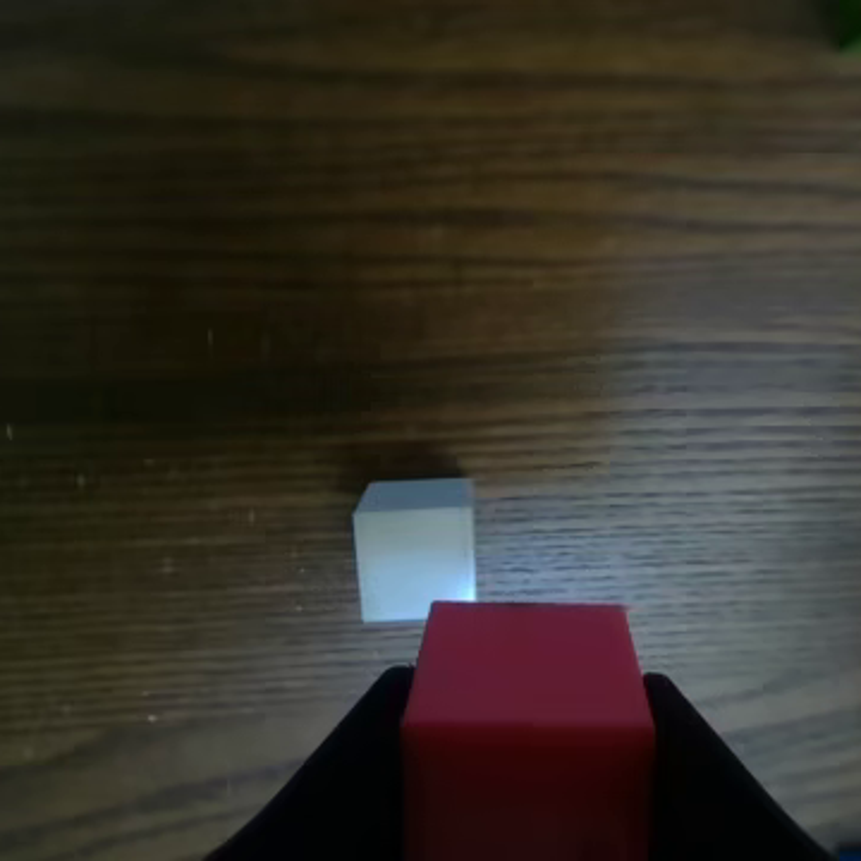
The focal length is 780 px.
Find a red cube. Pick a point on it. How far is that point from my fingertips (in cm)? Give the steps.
Where the fingertips would meet: pixel (518, 719), depth ≈ 9.6 cm
Red cube: pixel (524, 730), depth ≈ 7.6 cm
Ahead = object depth − fingertip depth = 7.6 − 9.6 = -2.0 cm
Right of the fingertips ≈ 0.1 cm
Down from the fingertips ≈ -0.6 cm
Distance = √(ahead² + right² + down²) = √((-2.0)² + 0.1² + (-0.6)²) = 2.1 cm
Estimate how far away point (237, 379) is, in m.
0.187
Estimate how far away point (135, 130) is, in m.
0.177
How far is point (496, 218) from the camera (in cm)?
18.5
